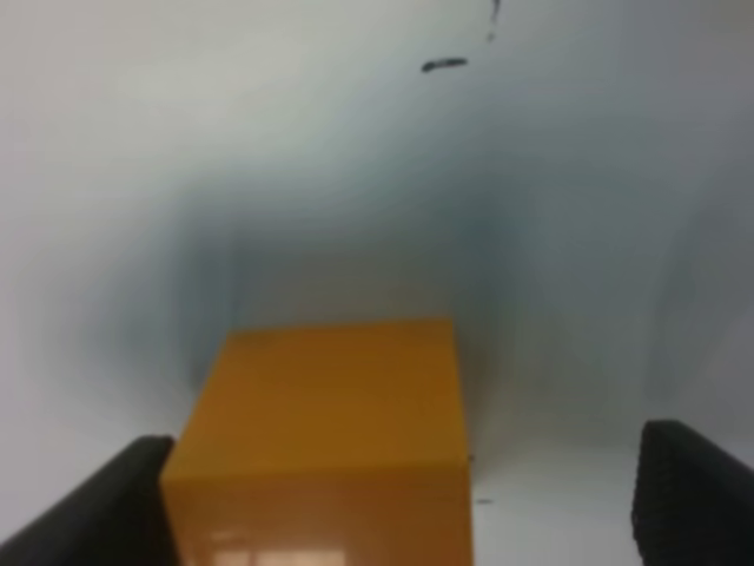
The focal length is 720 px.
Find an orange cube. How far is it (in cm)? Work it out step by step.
Pixel: (323, 435)
Edge pixels: (171, 457), (466, 441)
Size in the image = √((466 − 171)² + (457 − 441)²) = 295 px
Real size ≈ 4.0 cm
Depth = focal length × real size / size in the image = 720 × 4.0 / 295 = 9.8 cm
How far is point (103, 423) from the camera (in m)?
0.139
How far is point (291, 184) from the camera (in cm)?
12.0
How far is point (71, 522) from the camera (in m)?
0.089
